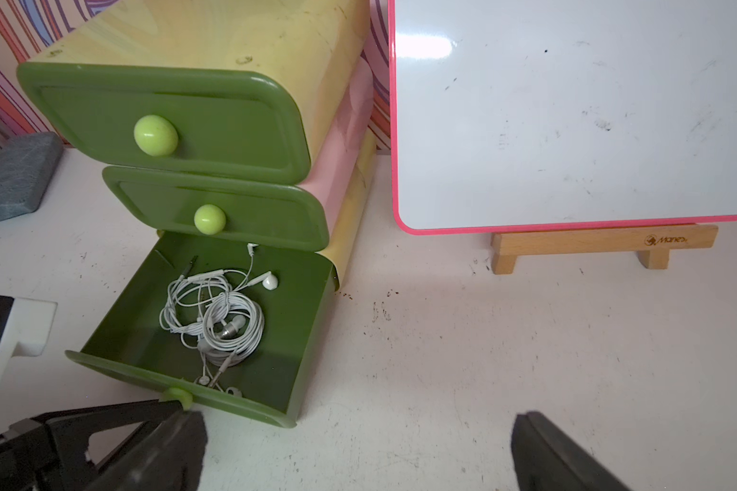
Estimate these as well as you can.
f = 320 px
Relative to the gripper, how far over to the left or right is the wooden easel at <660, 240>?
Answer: Right by 276mm.
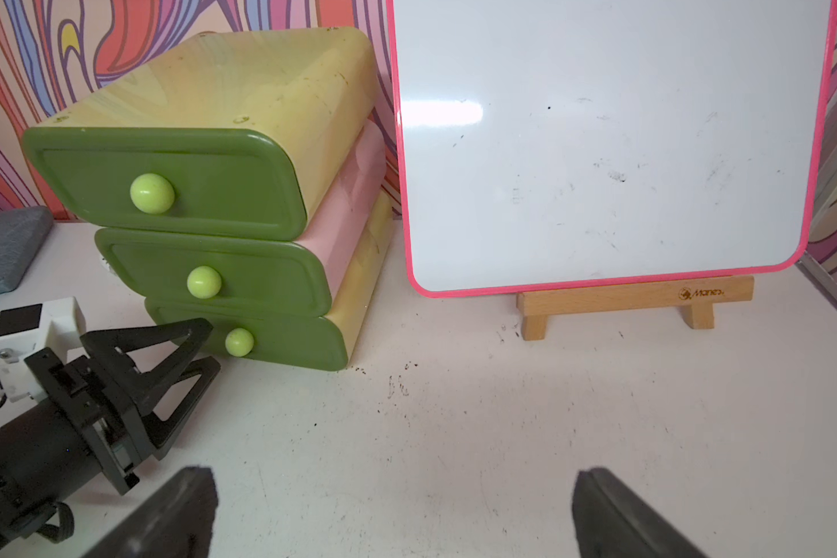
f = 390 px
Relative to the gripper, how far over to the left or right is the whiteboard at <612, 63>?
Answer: Right by 170mm.
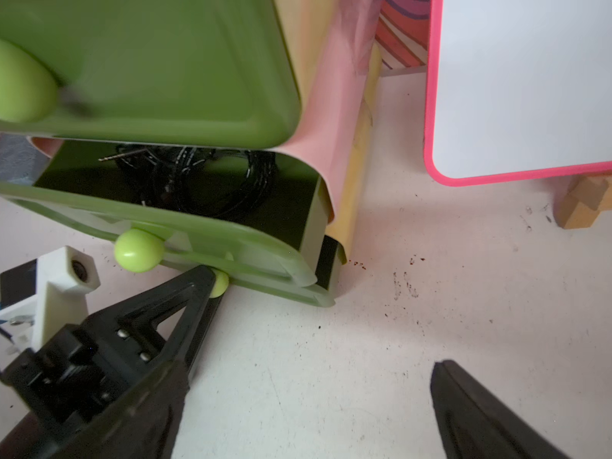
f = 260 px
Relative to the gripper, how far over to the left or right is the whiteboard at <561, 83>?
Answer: Right by 142mm.
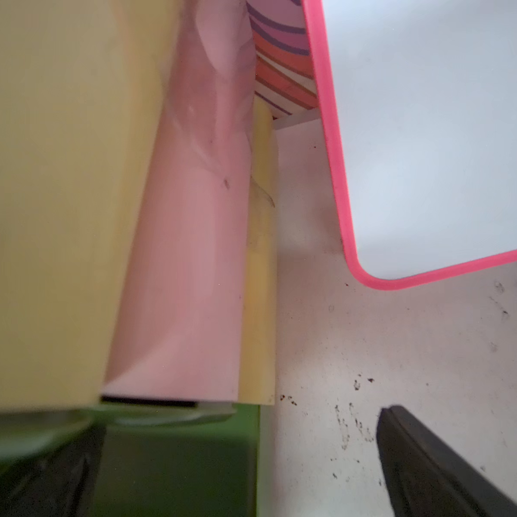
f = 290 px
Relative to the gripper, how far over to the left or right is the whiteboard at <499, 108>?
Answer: Right by 93mm.
